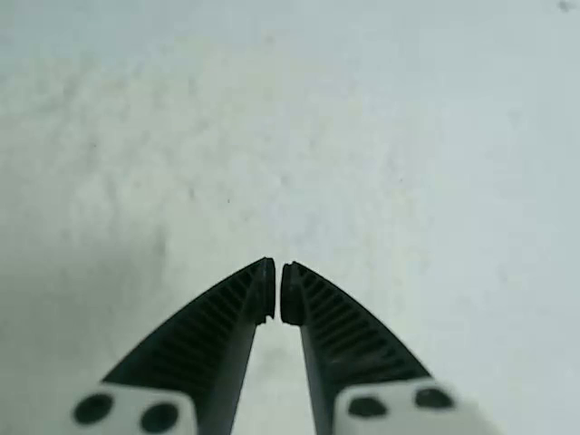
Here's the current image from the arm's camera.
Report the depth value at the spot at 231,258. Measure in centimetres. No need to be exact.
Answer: I'd estimate 22 centimetres.
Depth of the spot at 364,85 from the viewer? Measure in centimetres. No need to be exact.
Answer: The camera is 30 centimetres from the spot at 364,85.
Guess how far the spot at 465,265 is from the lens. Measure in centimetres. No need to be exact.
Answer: About 25 centimetres from the camera.
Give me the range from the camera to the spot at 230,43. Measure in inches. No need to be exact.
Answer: The camera is 11 inches from the spot at 230,43.
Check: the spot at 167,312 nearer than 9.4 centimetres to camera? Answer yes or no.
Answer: no
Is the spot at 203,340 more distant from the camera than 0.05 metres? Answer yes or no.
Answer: yes
